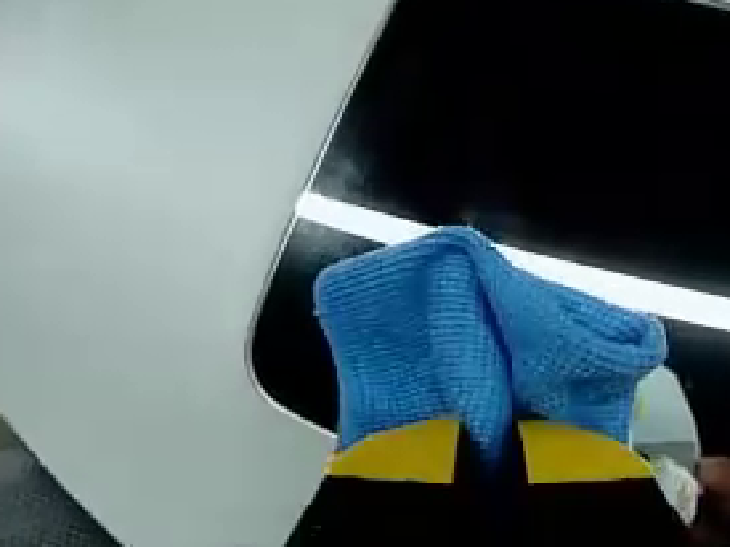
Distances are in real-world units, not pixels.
**Question:** distance from the point at [99, 163] to the point at [261, 240]? Tell me briefly.
**Answer:** 0.106 m

**Question:** distance from the point at [3, 407] to the point at [91, 458]? Tell me briefly.
**Answer:** 0.075 m

**Question:** distance from the point at [394, 184] to the point at [574, 240]? Tell me briefly.
**Answer:** 0.055 m

**Question:** Determine whether the point at [91, 458] or the point at [3, 407] is closer to the camera. Tell me briefly.
**Answer:** The point at [91, 458], it seems.

**Question:** The point at [245, 123]: more than 0.1 m from the lens or not? True or false?
**Answer:** true

**Question:** Which object has the greater depth, the point at [261, 240] or the point at [99, 163]? Answer in a sentence.
**Answer:** The point at [99, 163] sits farther back.

**Question:** Check if the point at [394, 184] is closer to camera than the point at [574, 240]. True or false?
**Answer:** false

